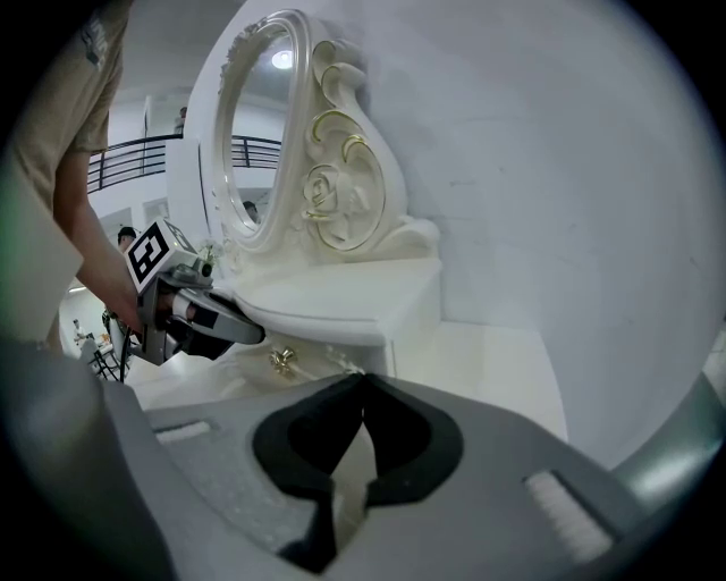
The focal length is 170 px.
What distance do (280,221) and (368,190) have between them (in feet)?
0.60

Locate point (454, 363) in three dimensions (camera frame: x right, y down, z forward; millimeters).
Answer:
(86, 72, 147)

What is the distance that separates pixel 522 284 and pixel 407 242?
0.438 feet

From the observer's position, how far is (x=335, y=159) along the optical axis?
18.6 cm

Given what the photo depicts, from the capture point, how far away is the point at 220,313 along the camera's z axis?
145 millimetres

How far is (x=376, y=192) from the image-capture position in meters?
0.17

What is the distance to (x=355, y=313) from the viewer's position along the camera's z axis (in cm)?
8.0

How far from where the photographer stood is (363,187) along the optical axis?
0.581ft

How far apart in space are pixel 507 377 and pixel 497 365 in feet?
0.05

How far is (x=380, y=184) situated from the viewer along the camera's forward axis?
16.2 centimetres

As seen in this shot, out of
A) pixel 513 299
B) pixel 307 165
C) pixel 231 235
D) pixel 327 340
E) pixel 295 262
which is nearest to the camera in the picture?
pixel 327 340

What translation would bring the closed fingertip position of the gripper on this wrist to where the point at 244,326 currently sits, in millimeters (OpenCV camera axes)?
(-123, -13, 54)

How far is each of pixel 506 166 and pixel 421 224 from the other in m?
0.11

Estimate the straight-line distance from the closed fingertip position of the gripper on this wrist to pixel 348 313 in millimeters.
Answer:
46

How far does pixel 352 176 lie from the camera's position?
180 millimetres

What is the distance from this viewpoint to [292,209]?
256 millimetres

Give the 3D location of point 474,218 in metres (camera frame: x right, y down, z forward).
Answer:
(0.116, -0.075, 0.157)

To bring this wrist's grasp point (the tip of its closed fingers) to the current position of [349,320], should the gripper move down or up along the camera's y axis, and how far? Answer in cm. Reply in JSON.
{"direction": "up", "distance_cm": 3.9}

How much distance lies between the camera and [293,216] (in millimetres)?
265

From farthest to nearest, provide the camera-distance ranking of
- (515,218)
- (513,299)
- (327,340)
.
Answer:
1. (513,299)
2. (515,218)
3. (327,340)

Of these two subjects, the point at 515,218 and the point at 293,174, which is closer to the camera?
the point at 515,218

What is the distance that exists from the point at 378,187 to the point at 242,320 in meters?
0.20

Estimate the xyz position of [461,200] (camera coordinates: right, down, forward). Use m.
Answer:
(0.103, -0.096, 0.159)

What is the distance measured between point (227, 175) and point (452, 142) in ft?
2.18

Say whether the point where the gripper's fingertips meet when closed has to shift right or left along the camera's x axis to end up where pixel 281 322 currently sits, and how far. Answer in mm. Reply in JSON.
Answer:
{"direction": "left", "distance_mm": 40}

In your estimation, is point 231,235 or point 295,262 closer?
point 295,262

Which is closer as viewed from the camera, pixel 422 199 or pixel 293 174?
pixel 422 199
